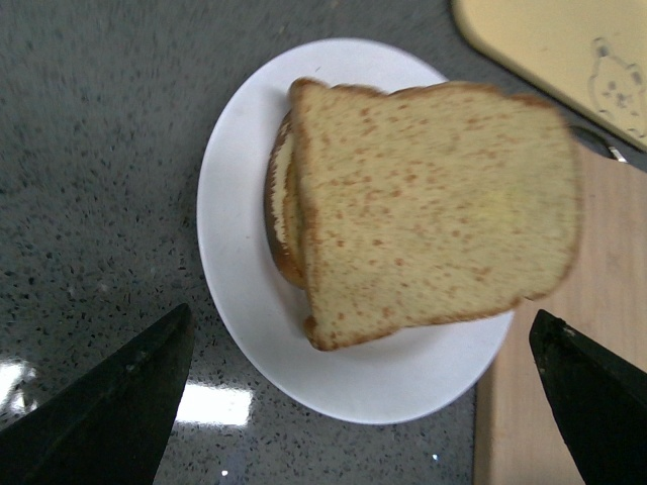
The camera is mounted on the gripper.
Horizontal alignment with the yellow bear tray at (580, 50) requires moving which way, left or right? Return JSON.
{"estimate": "right"}
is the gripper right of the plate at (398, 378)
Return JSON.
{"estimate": false}
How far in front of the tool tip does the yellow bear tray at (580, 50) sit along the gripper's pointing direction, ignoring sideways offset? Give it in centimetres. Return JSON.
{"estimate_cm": 35.3}
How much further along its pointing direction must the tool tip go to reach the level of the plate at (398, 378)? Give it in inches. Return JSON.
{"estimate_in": 2.7}
